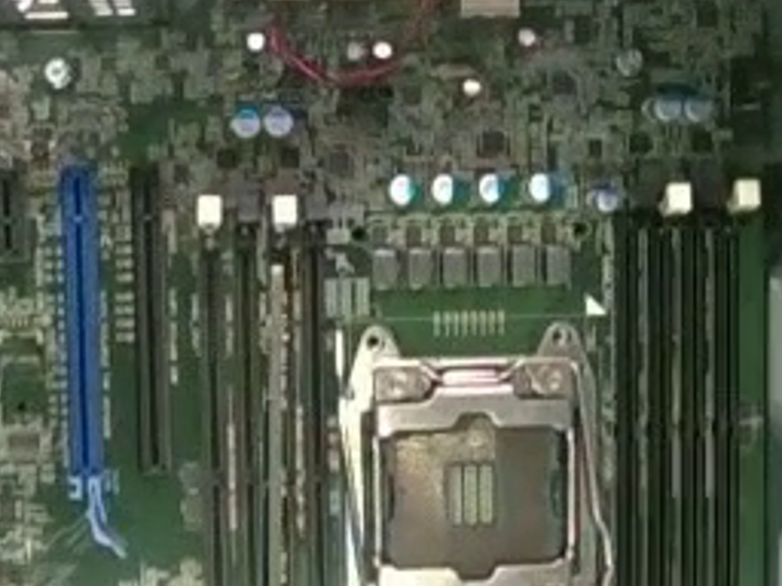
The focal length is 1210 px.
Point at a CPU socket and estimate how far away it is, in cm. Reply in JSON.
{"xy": [465, 450], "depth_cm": 36.7}
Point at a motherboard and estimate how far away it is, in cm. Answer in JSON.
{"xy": [160, 364], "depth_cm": 36.2}
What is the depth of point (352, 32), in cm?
36.1
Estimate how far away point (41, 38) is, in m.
0.361
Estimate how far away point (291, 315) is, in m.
0.366
